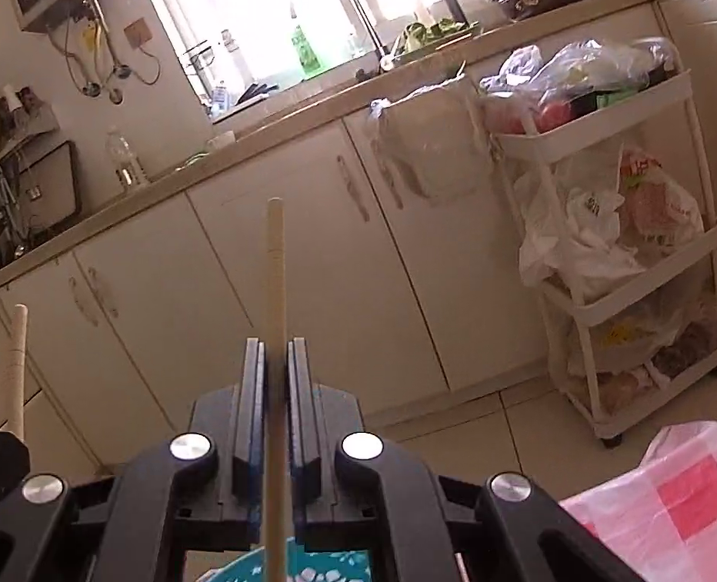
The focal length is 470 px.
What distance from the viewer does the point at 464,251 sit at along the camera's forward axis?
957mm

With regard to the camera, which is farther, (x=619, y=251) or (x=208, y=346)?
(x=208, y=346)

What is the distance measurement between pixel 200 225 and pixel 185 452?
96.5 centimetres

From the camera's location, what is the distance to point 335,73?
132.9 centimetres

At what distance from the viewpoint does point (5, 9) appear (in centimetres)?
120.2

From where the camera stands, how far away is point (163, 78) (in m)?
1.335

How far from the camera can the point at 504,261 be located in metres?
0.959

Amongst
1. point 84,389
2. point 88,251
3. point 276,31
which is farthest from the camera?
point 276,31

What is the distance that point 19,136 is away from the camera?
50.13 inches

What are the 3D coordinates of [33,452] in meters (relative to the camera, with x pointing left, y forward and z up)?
(0.900, 1.069, -0.500)

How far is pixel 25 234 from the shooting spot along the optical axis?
137.6cm

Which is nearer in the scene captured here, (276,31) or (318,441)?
(318,441)

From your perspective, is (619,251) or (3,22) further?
(3,22)

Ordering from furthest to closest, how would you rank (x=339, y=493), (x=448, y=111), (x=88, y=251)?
(x=88, y=251) → (x=448, y=111) → (x=339, y=493)

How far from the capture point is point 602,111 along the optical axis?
58.7 centimetres

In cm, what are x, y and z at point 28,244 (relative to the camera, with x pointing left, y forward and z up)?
(114.6, 135.9, 13.9)

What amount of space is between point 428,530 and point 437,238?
2.988 feet

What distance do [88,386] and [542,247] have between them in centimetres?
120.0

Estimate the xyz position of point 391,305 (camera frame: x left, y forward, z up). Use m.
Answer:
(-0.071, 1.023, -0.032)

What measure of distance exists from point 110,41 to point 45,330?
98.6cm

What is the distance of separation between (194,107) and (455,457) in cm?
127.0

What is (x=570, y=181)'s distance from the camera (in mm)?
683

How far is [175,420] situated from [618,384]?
3.549 feet
